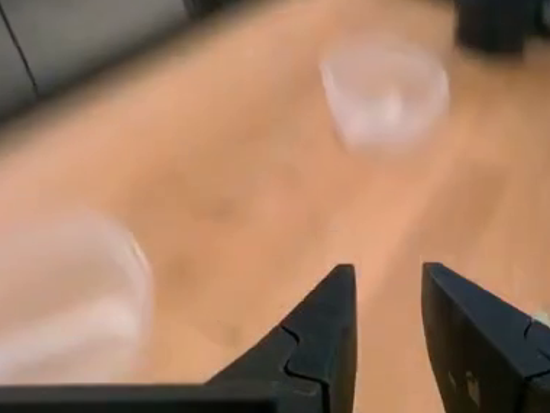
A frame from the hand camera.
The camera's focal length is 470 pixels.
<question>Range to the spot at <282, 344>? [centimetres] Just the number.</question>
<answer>6.9</answer>
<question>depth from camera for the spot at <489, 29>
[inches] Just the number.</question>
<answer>18.9</answer>
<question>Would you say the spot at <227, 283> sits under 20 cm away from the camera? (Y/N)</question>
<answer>N</answer>
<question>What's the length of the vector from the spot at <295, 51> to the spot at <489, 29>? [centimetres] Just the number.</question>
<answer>21.4</answer>
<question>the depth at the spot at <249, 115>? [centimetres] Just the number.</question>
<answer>41.8</answer>
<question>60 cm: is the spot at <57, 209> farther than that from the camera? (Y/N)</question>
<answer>N</answer>
